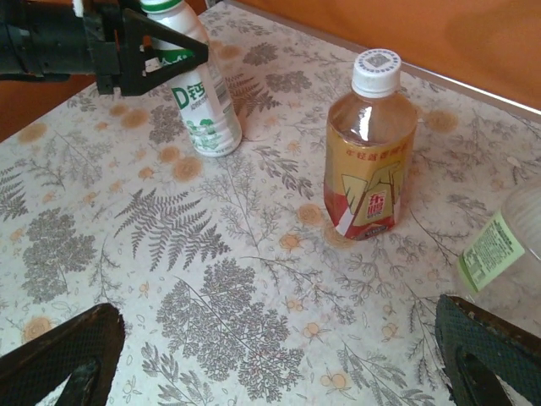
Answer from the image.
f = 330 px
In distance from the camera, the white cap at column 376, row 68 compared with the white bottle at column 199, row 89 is closer.
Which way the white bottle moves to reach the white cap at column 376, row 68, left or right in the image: right.
